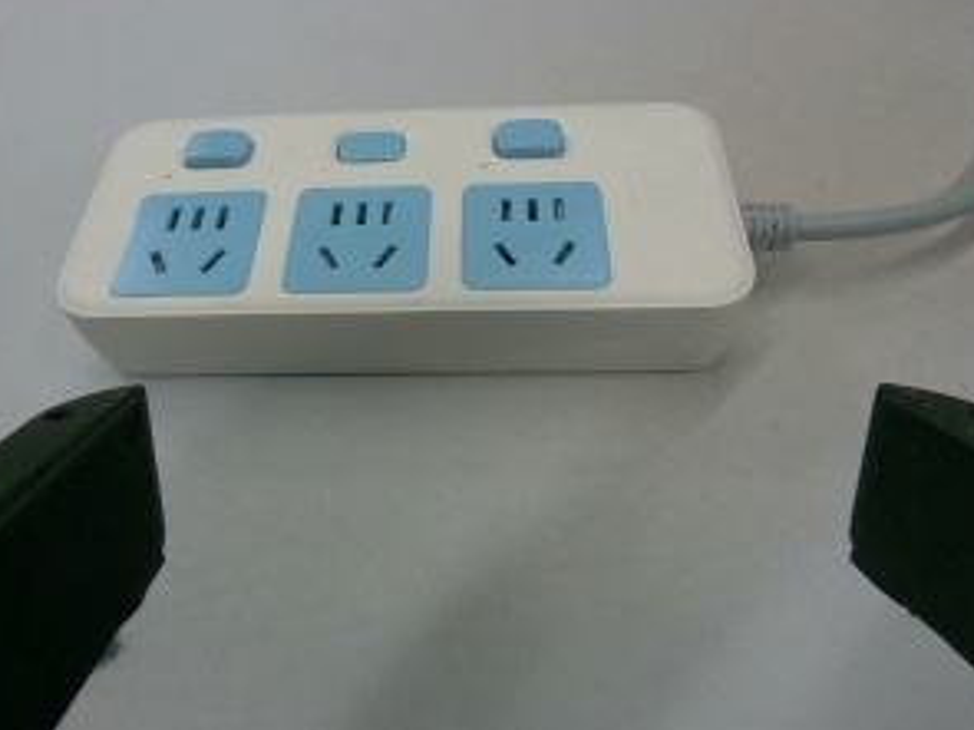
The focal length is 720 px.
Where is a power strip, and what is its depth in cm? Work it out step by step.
Pixel: (450, 239)
Edge pixels: (73, 245), (743, 235)
Size in the image = √((743 − 73)² + (245 − 235)²) = 670 px
Physical size ≈ 16.7 cm
Depth = focal length × physical size ÷ size in the image = 720 × 16.7 ÷ 670 = 17.9 cm
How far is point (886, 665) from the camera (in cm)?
14.4
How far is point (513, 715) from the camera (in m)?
0.143
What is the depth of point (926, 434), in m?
0.078
